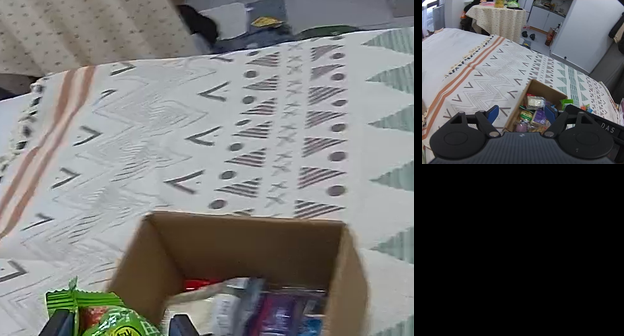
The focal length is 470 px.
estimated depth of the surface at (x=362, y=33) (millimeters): 620
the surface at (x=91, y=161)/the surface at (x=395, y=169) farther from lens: surface at (x=91, y=161)
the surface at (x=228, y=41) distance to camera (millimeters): 1691
